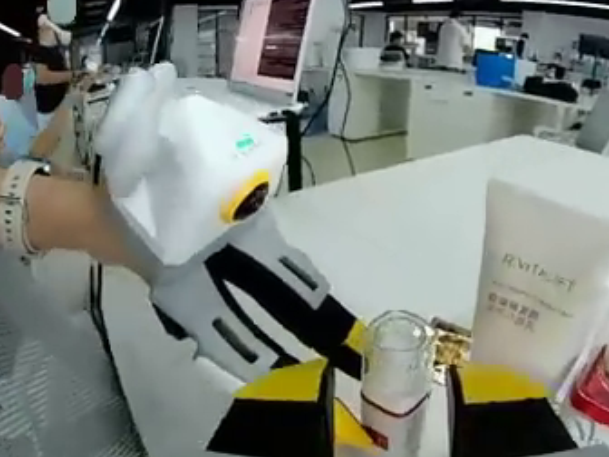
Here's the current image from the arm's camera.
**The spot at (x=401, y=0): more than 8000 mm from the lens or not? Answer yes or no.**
no

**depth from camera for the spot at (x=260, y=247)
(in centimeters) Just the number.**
21

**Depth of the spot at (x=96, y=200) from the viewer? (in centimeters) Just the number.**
19

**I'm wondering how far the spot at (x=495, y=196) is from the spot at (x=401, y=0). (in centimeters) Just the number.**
587

